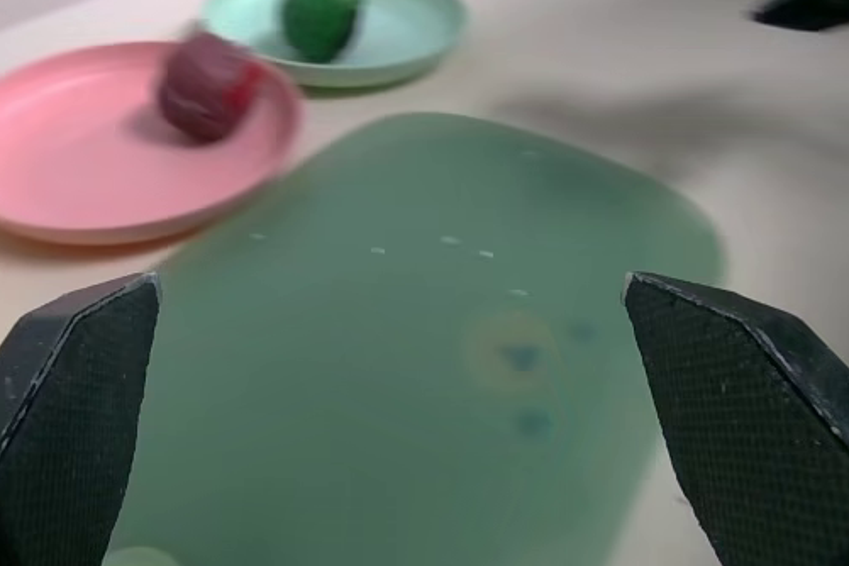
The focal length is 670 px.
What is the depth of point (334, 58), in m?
0.457
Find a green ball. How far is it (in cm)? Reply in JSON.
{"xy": [321, 7], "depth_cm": 43.6}
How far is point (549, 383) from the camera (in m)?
0.252
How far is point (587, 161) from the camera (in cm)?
36.6
